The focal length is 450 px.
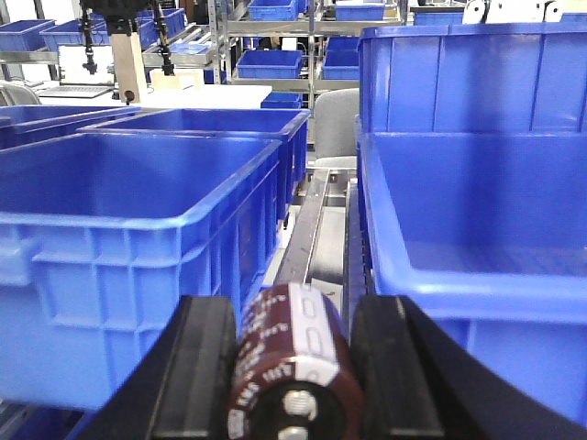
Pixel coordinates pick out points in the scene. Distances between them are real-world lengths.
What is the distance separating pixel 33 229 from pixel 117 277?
0.061 metres

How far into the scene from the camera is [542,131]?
0.616 metres

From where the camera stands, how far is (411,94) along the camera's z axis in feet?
2.045

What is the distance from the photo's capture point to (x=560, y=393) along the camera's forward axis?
246 millimetres

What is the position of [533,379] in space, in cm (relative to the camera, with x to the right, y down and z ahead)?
(13.1, 9.2, 24.2)

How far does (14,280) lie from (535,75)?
0.625m

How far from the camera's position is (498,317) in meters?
0.210

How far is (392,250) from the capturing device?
0.867 ft

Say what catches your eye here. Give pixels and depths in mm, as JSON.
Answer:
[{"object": "cylindrical capacitor", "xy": [291, 362], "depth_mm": 92}, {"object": "metal divider", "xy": [306, 230], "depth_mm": 740}]

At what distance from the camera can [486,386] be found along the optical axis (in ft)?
0.256

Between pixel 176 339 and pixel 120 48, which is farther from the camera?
pixel 120 48

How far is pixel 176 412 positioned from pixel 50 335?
298 mm

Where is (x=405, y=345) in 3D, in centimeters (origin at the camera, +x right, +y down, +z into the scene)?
(2.4, 2.9, 9.4)

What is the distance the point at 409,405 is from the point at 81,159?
717 mm

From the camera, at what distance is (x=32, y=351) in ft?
1.096

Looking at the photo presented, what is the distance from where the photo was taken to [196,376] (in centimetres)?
8.6

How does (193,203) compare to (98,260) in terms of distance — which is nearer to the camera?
(98,260)
